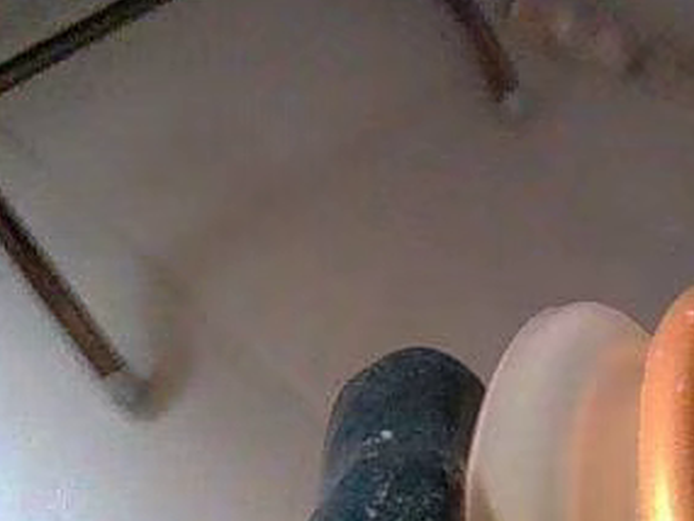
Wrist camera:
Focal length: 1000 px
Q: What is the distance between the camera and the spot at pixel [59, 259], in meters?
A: 0.794 m
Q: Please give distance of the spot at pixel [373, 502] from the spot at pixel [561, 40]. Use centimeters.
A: 86.5 cm
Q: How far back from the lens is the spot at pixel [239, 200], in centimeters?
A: 83.0 cm
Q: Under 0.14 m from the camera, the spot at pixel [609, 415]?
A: yes
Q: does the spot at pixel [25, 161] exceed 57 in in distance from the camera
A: no
